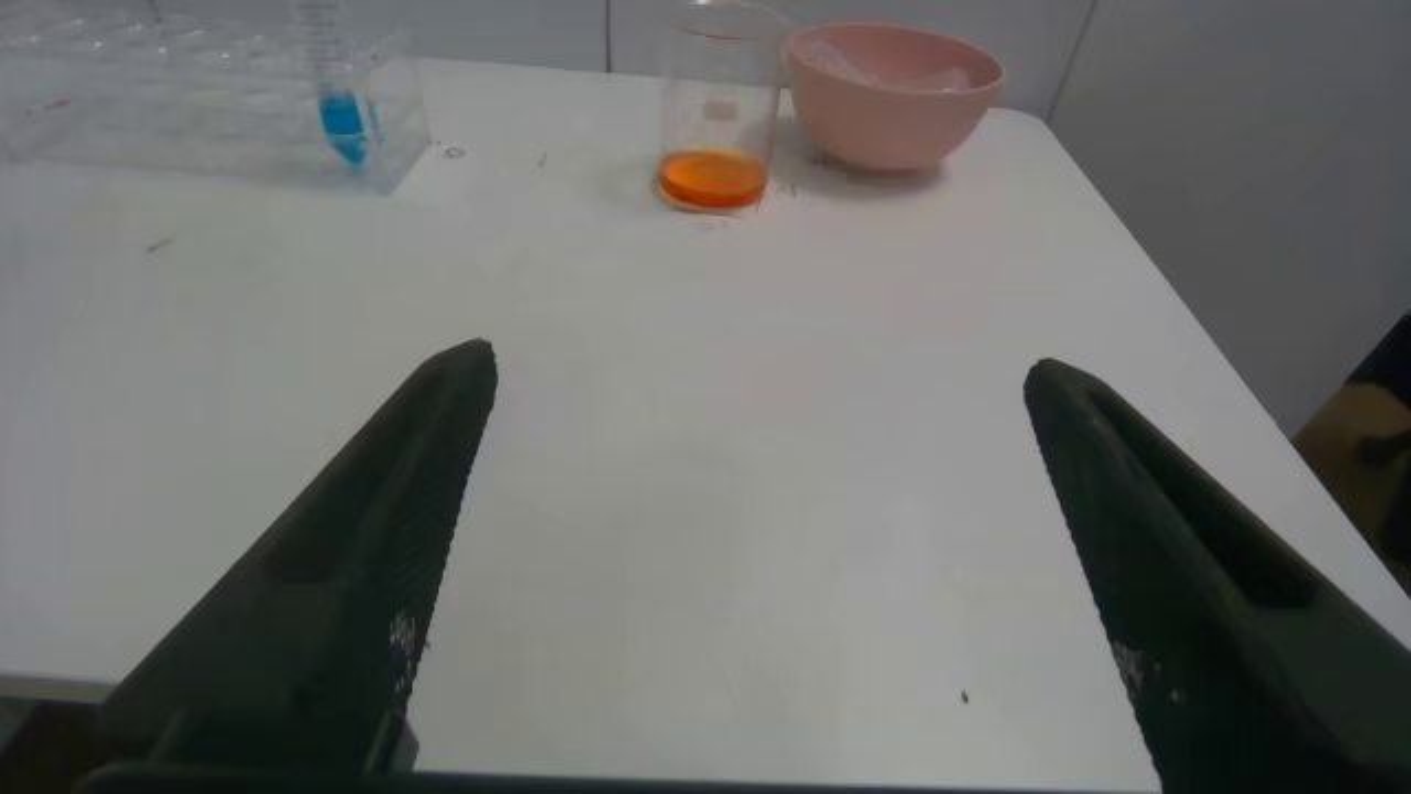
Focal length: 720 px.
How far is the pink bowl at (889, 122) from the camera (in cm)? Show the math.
True span ≈ 12.6 cm
Opposite edges: (794, 92), (989, 104)
Span in the image = sqrt((989 - 794)^2 + (104 - 92)^2) = 195 px
Depth = focal length * true span / span in the image = 720 * 12.6 / 195 = 46.5 cm
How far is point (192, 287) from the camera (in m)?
0.366
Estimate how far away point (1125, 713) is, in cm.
22.9
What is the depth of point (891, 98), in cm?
44.0
